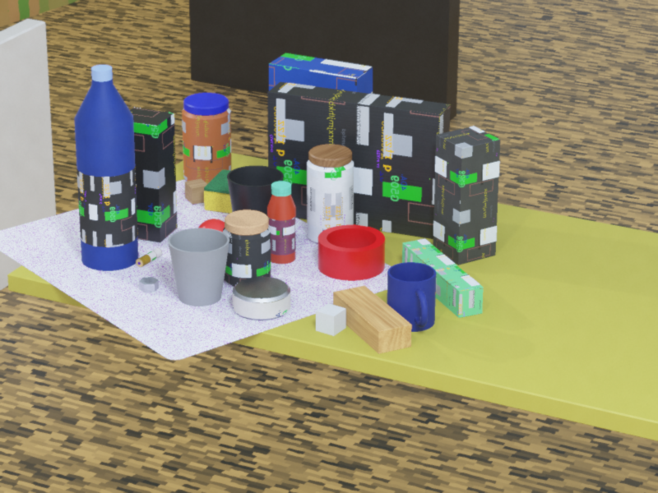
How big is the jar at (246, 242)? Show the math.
Physical span: about 10.1 cm
Endpoints: (246, 210), (247, 277)
Span in pixels = sqrt((247 - 246)^2 + (277 - 210)^2) = 67 px
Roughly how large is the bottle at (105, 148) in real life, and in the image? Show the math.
Physical span: about 31.9 cm
Endpoints: (101, 65), (111, 271)
Span in pixels = sqrt((111 - 101)^2 + (271 - 65)^2) = 206 px
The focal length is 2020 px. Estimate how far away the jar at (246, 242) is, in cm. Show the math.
Depth = focal length * physical span / span in pixels = 2020 * 10.1 / 67 = 304.5 cm
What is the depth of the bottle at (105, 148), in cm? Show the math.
Depth = focal length * physical span / span in pixels = 2020 * 31.9 / 206 = 312.8 cm
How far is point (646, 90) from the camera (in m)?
6.009
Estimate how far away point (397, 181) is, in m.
3.170
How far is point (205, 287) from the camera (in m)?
2.945
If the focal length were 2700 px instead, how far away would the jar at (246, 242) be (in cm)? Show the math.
Depth = focal length * physical span / span in pixels = 2700 * 10.1 / 67 = 407.0 cm
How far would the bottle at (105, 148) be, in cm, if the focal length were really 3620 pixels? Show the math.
Depth = focal length * physical span / span in pixels = 3620 * 31.9 / 206 = 560.6 cm
